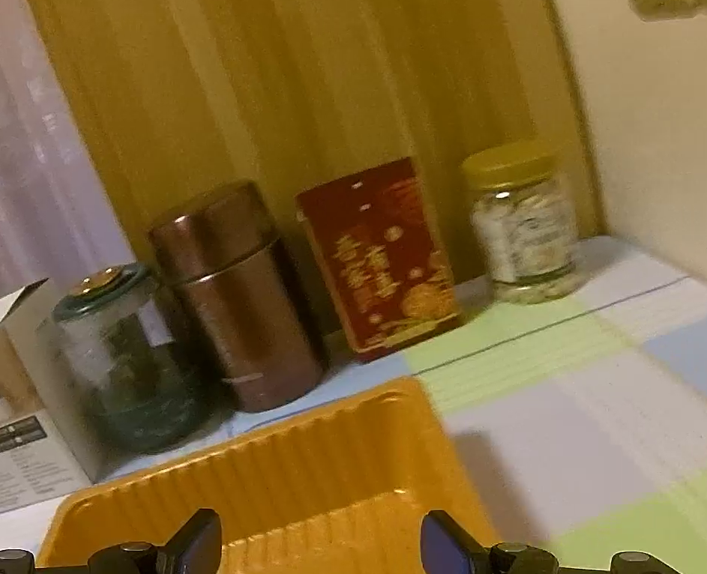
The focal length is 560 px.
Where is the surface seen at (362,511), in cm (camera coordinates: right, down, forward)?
(0.7, 14.3, 33.9)

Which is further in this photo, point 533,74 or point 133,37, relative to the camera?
point 533,74

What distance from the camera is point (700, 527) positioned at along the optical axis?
23.7 cm

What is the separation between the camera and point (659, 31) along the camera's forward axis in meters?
0.40

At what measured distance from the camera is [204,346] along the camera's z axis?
0.50 m

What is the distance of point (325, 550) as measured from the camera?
31.7 cm

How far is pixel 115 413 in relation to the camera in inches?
18.51

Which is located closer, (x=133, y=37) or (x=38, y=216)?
(x=133, y=37)

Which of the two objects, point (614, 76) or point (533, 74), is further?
point (533, 74)

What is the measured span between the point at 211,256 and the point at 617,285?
14.87 inches

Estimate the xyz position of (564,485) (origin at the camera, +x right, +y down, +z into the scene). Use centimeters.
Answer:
(12.9, 11.4, 30.3)

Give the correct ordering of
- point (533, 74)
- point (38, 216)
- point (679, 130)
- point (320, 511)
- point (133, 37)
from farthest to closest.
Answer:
point (38, 216)
point (533, 74)
point (133, 37)
point (679, 130)
point (320, 511)

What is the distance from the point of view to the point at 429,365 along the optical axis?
0.48 meters

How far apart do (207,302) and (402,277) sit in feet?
0.56

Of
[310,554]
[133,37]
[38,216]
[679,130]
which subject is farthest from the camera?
[38,216]

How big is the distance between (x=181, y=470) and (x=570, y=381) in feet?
0.94

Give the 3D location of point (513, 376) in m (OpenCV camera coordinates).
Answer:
(0.127, 0.067, 0.425)

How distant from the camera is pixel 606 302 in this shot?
1.576 feet

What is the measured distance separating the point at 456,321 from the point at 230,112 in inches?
11.62

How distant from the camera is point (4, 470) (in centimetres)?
44.8

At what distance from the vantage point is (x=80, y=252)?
136.9cm

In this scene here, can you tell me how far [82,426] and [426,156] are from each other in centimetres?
43.6

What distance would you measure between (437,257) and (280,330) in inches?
6.07
